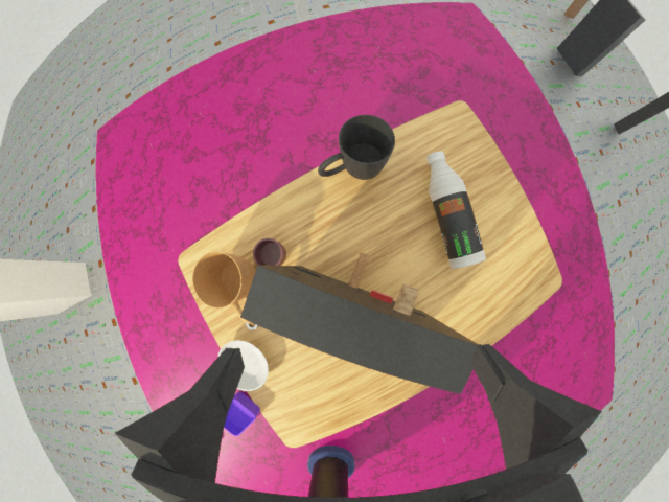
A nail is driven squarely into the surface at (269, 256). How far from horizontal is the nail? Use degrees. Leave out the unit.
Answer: 89
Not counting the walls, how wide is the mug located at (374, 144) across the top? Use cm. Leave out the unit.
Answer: 7.6
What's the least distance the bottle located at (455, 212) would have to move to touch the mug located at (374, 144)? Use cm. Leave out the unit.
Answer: 6.5
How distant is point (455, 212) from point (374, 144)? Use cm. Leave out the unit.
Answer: 17.5
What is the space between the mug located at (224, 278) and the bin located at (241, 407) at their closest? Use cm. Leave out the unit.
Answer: 15.5
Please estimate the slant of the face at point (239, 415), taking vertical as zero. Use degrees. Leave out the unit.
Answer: 90
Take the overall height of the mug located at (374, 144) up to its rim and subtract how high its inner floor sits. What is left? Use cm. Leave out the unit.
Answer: 8.4
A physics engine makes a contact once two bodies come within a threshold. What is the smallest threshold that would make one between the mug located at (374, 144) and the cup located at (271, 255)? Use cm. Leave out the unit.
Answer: 11.8
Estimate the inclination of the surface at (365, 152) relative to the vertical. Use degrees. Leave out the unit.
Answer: 90
